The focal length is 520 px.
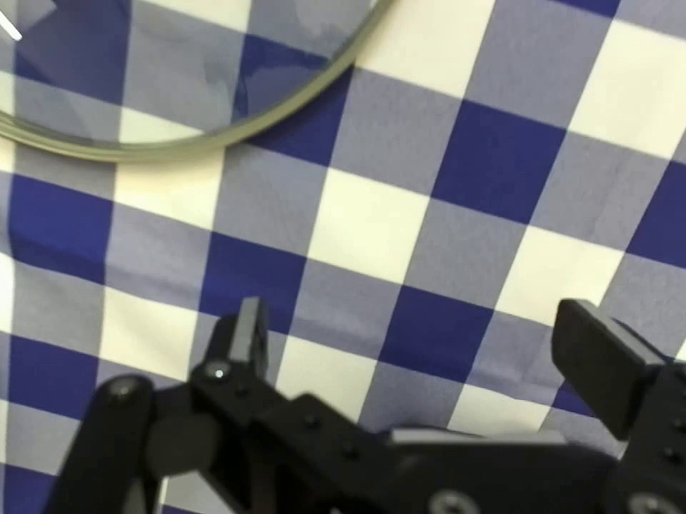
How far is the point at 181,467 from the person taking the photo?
0.368ft

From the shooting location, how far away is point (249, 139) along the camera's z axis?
0.217 m

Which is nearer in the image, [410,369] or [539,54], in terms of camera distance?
[539,54]

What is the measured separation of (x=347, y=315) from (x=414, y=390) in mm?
53

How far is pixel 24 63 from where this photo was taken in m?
0.204

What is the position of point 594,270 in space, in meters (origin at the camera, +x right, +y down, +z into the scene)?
(0.111, 0.006, 0.241)

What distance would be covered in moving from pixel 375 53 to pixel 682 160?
13.3 centimetres

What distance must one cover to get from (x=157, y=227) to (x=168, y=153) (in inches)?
1.42

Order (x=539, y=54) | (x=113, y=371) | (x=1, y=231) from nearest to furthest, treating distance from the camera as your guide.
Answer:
(x=539, y=54)
(x=1, y=231)
(x=113, y=371)

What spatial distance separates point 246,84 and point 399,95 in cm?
6.2

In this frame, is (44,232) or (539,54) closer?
(539,54)

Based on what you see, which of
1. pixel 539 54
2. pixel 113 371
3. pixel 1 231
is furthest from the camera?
pixel 113 371

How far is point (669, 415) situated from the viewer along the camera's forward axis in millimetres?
98

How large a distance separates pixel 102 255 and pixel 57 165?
0.143 feet

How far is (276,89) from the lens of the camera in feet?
0.688

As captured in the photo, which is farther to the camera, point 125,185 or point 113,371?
point 113,371

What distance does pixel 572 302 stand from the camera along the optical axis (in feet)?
0.516

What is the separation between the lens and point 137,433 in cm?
9.3

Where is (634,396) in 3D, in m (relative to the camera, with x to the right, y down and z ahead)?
(0.069, 0.033, 0.129)

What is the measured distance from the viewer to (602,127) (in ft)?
0.715

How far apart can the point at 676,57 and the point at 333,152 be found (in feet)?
0.444

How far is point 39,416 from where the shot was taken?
26.8 cm

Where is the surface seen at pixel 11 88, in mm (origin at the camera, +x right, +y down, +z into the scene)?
(-136, -69, 208)
